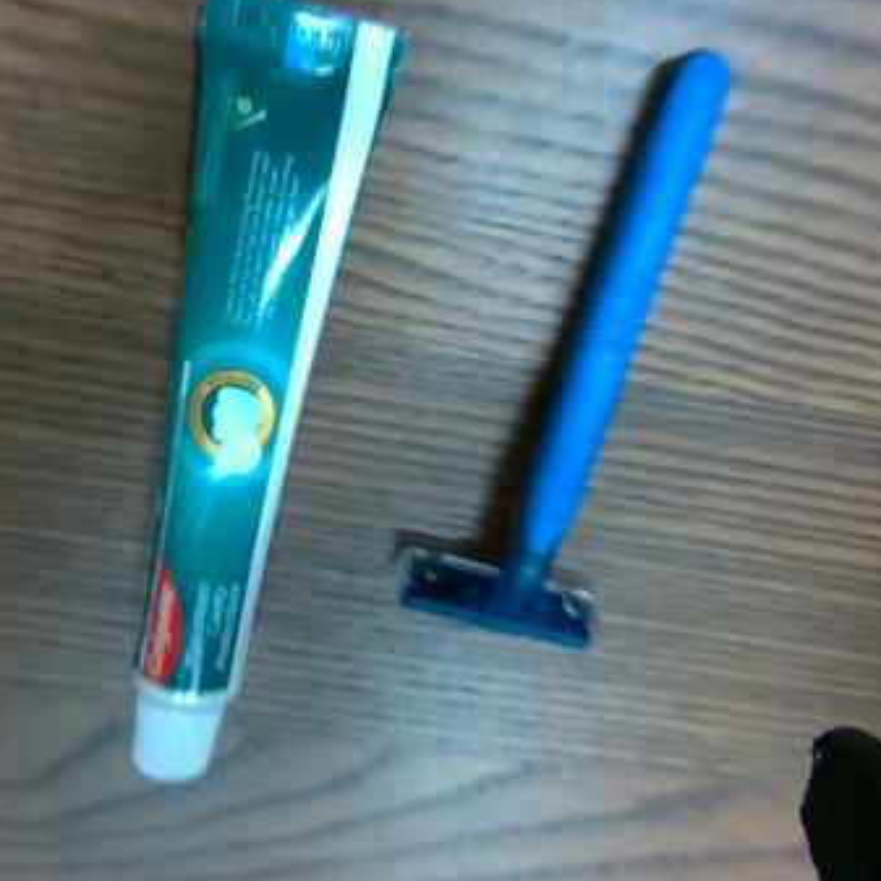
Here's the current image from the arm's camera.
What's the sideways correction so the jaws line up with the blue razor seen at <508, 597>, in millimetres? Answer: 22 millimetres right, more or less.
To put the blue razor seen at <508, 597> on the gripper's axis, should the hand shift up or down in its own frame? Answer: Go down.
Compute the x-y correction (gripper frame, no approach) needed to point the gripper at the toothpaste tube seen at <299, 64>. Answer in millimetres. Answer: Move 16 millimetres left and 69 millimetres up.
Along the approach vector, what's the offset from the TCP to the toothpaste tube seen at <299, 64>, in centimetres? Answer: 8.6 centimetres from the fingertips.
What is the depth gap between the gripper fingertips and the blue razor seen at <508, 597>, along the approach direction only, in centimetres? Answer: Estimated 6.5 centimetres.
